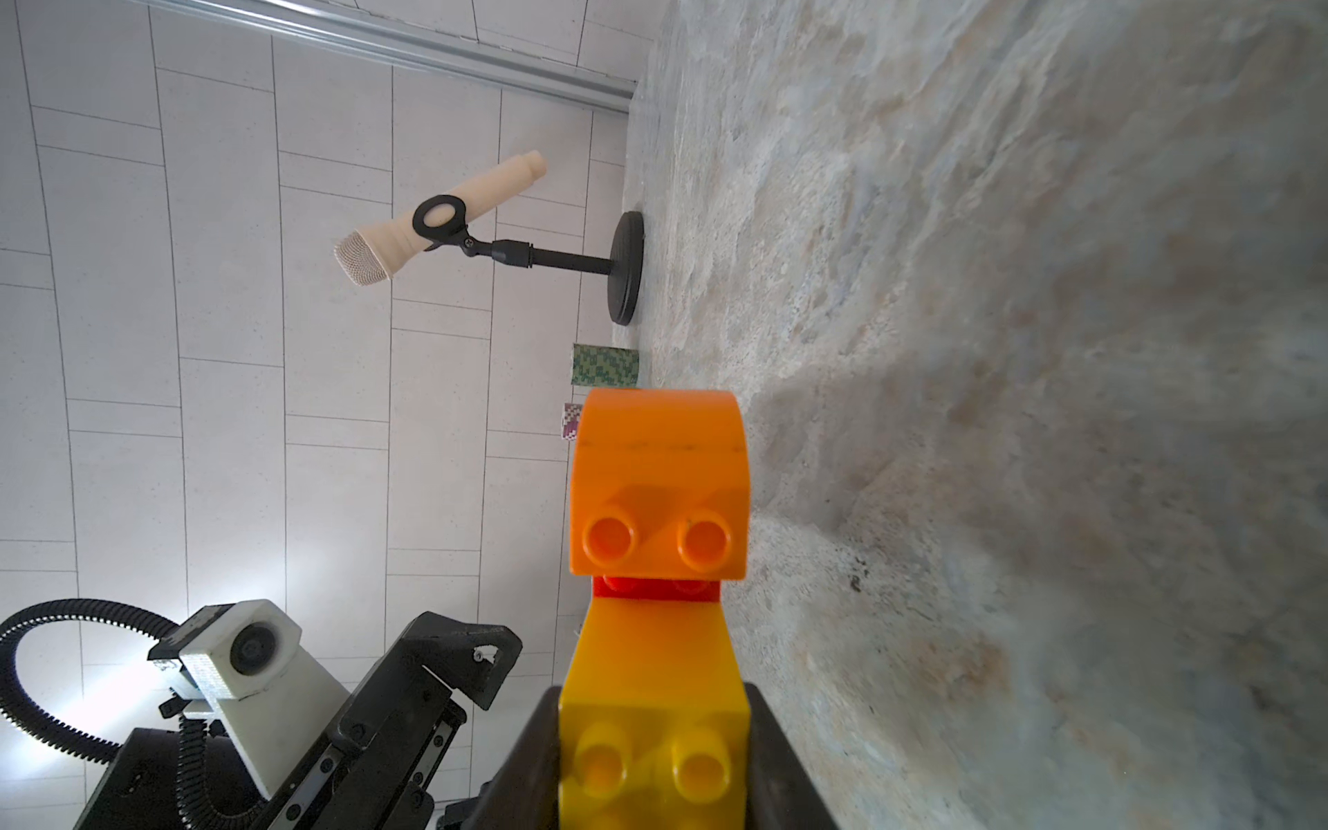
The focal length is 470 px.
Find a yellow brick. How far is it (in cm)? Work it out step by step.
Location: (652, 707)
Edge pixels: (559, 713), (750, 714)
Span in pixels = √((750 - 559)² + (714 - 713)²) = 191 px
Actual span ≈ 3.3 cm
Distance from the camera = focal length · actual span / span in pixels = 470 · 3.3 / 191 = 8.1 cm
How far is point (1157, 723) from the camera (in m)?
0.084
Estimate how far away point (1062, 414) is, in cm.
10.1
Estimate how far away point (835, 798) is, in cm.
16.3
